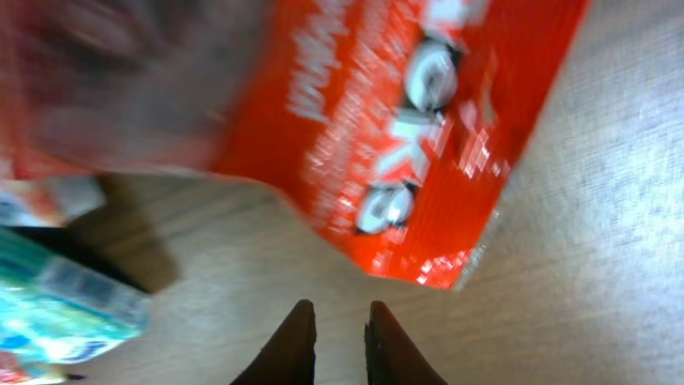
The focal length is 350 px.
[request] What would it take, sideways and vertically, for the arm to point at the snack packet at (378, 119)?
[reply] 1.0 cm right; 5.2 cm up
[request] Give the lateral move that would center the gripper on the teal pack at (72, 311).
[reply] 11.5 cm left
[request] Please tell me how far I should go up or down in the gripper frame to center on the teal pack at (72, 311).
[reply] 3.8 cm down
